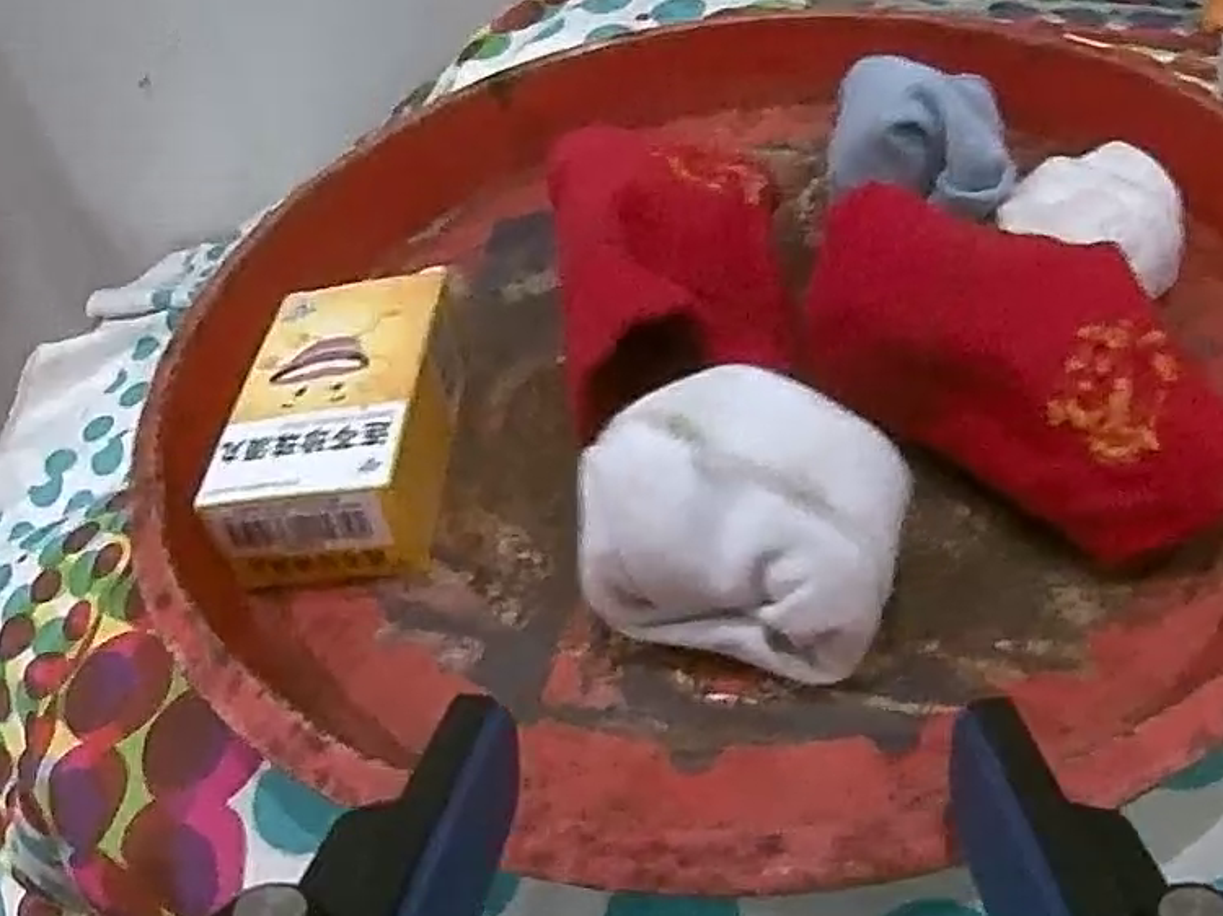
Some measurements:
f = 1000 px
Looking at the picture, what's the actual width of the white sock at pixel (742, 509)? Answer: 5.9 cm
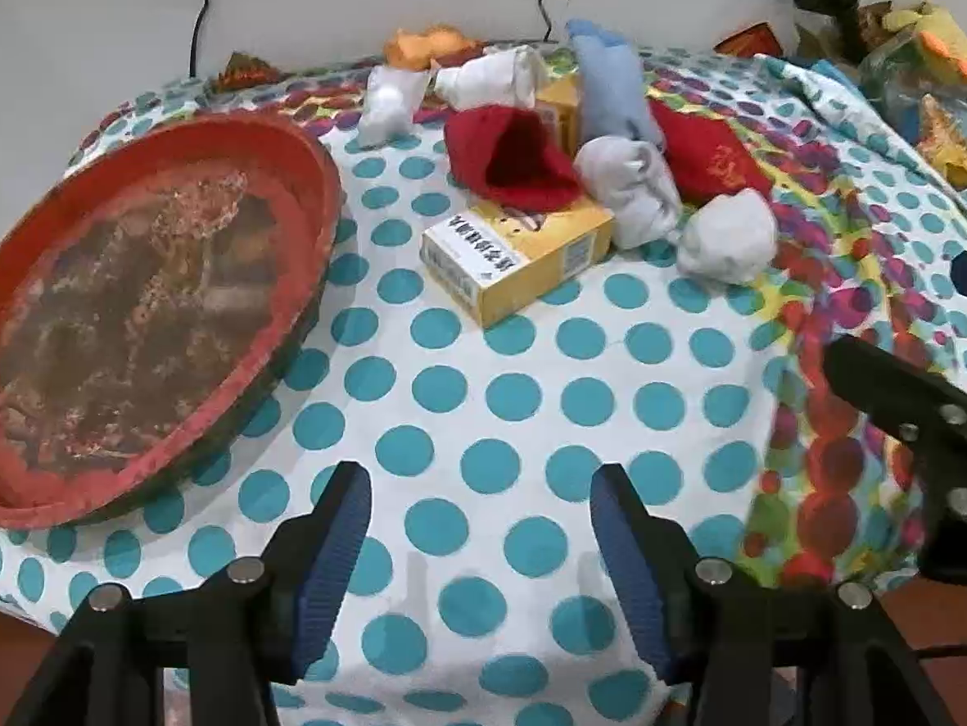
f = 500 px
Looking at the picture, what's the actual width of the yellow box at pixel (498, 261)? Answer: 5.0 cm
